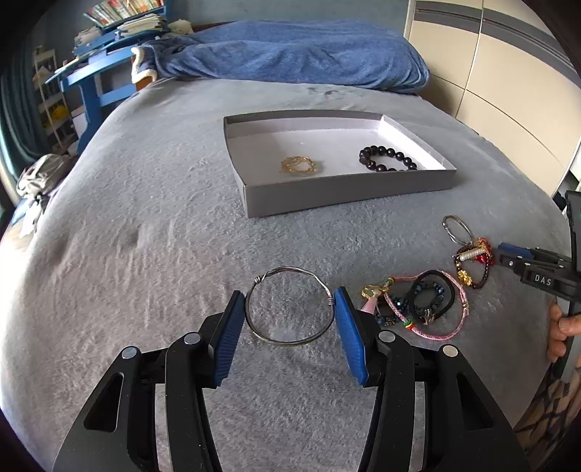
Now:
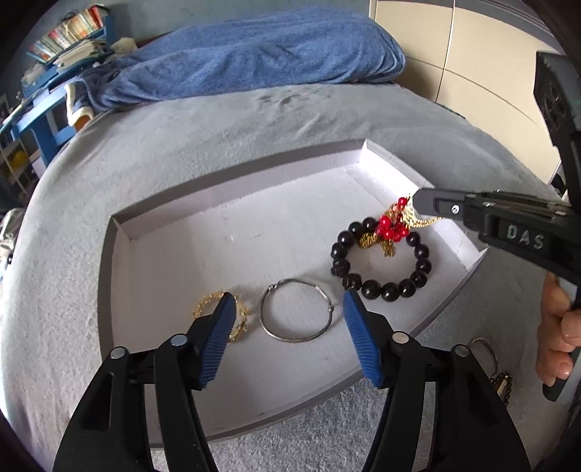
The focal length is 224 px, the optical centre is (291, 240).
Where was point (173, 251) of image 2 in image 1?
[264, 144]
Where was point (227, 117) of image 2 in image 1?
[286, 95]
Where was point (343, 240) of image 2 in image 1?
[367, 150]
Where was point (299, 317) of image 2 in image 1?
[343, 174]
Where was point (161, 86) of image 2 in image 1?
[222, 66]
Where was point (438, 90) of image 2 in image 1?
[458, 107]
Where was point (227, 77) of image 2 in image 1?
[279, 69]
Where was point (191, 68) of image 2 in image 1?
[249, 56]
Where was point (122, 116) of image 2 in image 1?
[185, 83]
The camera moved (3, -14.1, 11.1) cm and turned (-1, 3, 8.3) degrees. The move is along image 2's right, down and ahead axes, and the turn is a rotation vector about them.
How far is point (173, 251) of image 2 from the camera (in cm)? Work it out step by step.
Same point in image 1: (264, 144)
Lens distortion: too large to triangulate
Estimated depth ≈ 17.5 cm
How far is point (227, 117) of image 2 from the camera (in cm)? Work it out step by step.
Same point in image 1: (286, 95)
Lens distortion: too large to triangulate
Estimated depth ≈ 38.0 cm
